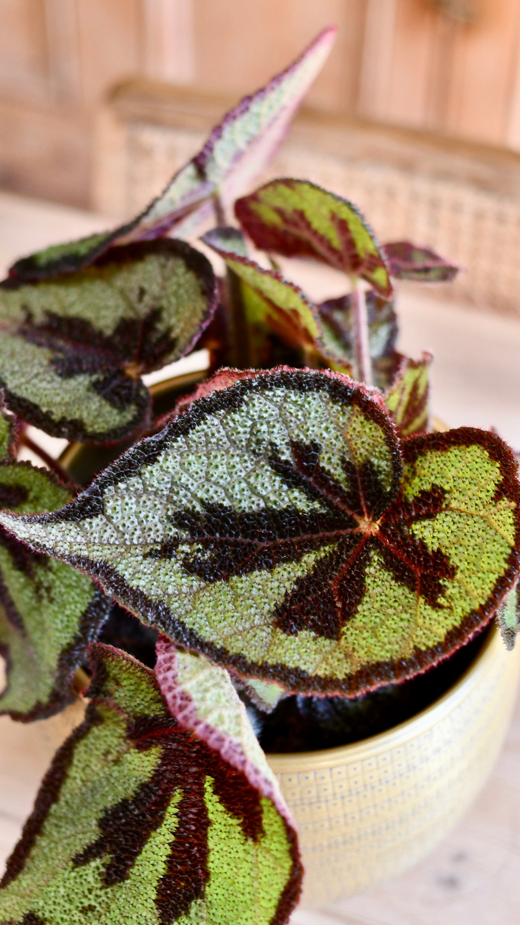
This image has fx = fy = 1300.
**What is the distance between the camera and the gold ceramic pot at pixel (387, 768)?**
14.4 inches.

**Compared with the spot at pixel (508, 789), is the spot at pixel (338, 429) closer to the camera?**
Yes.

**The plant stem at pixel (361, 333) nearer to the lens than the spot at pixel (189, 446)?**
No.

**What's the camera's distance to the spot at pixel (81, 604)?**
14.3 inches.

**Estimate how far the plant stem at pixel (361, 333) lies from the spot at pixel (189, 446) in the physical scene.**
4.2 inches.

